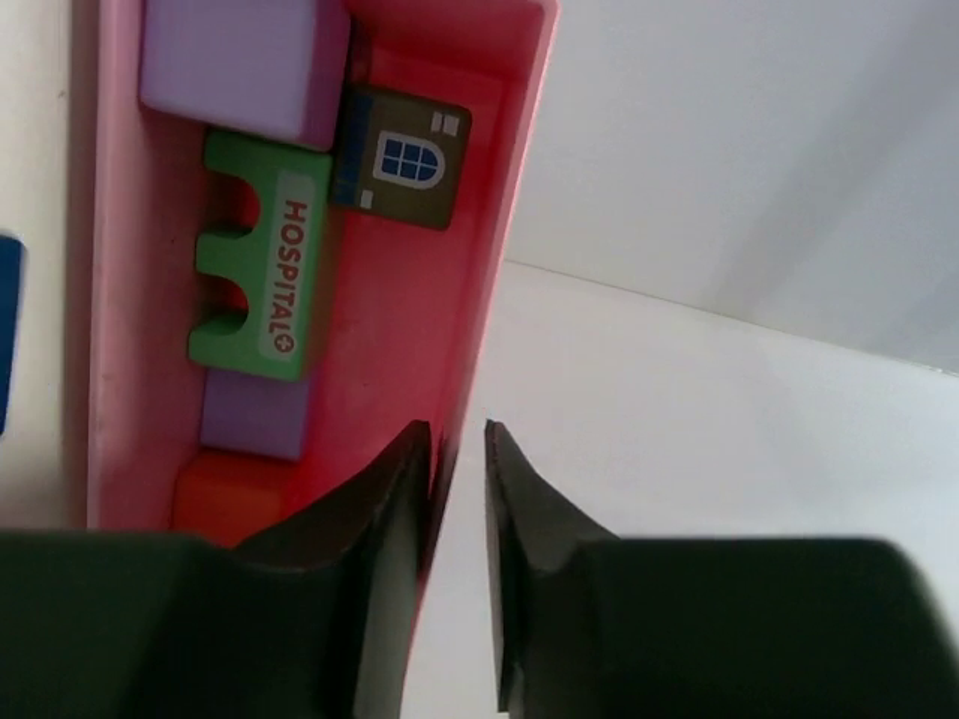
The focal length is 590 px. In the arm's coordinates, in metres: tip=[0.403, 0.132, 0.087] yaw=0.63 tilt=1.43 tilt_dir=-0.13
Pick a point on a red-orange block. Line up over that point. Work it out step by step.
Red-orange block: pixel (227, 502)
Going straight down, the gripper lands at: (186, 377)
Gap right in the image ≈ -0.031 m, ignoring height (the point only appears right of the landing spot because of the viewpoint)
Gap up in the image ≈ -0.005 m
Image right, in the arm's axes = (cos(yaw), sin(yaw)) = (cos(0.63), sin(0.63)) = (0.808, 0.589)
Image up, in the arm's axes = (-sin(yaw), cos(yaw)) = (-0.589, 0.808)
Move = gap right * image right + gap up * image up = -0.031 * (0.808, 0.589) + (-0.005) * (-0.589, 0.808) = (-0.022, -0.022) m
New position = tip + move = (0.403, 0.132) + (-0.022, -0.022) = (0.381, 0.110) m
Distance to move = sqrt((-0.022)^2 + (-0.022)^2) = 0.031 m
Lined up before moving (within 0.02 m)? 0.031 >= 0.02, so no
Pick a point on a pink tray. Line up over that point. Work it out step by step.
Pink tray: pixel (113, 361)
Going straight down, the gripper lands at: (186, 377)
Gap right in the image ≈ 0.007 m, ignoring height (the point only appears left of the landing spot because of the viewpoint)
Gap up in the image ≈ 0.031 m
Image right, in the arm's axes = (cos(yaw), sin(yaw)) = (cos(0.63), sin(0.63)) = (0.808, 0.589)
Image up, in the arm's axes = (-sin(yaw), cos(yaw)) = (-0.589, 0.808)
Move = gap right * image right + gap up * image up = 0.007 * (0.808, 0.589) + 0.031 * (-0.589, 0.808) = (-0.013, 0.029) m
New position = tip + move = (0.403, 0.132) + (-0.013, 0.029) = (0.390, 0.161) m
Distance to move = sqrt((-0.013)^2 + 0.029^2) = 0.032 m
Lined up before moving (within 0.02 m)? 0.032 >= 0.02, so no
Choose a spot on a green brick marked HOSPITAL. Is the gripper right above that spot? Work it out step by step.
Green brick marked HOSPITAL: pixel (256, 270)
Going straight down, the gripper lands at: (186, 377)
Gap right in the image ≈ 0.030 m
Gap up in the image ≈ 0.008 m
Image right, in the arm's axes = (cos(yaw), sin(yaw)) = (cos(0.63), sin(0.63)) = (0.808, 0.589)
Image up, in the arm's axes = (-sin(yaw), cos(yaw)) = (-0.589, 0.808)
Move = gap right * image right + gap up * image up = 0.030 * (0.808, 0.589) + 0.008 * (-0.589, 0.808) = (0.020, 0.024) m
New position = tip + move = (0.403, 0.132) + (0.020, 0.024) = (0.423, 0.156) m
Distance to move = sqrt(0.020^2 + 0.024^2) = 0.031 m
Lined up (within 0.02 m)? 0.031 >= 0.02, so no
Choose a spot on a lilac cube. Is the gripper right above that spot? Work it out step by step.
Lilac cube: pixel (241, 68)
Going straight down, the gripper lands at: (186, 377)
Gap right in the image ≈ 0.065 m
Gap up in the image ≈ 0.039 m
Image right, in the arm's axes = (cos(yaw), sin(yaw)) = (cos(0.63), sin(0.63)) = (0.808, 0.589)
Image up, in the arm's axes = (-sin(yaw), cos(yaw)) = (-0.589, 0.808)
Move = gap right * image right + gap up * image up = 0.065 * (0.808, 0.589) + 0.039 * (-0.589, 0.808) = (0.030, 0.070) m
New position = tip + move = (0.403, 0.132) + (0.030, 0.070) = (0.433, 0.202) m
Distance to move = sqrt(0.030^2 + 0.070^2) = 0.076 m
Lined up (within 0.02 m)? 0.076 >= 0.02, so no
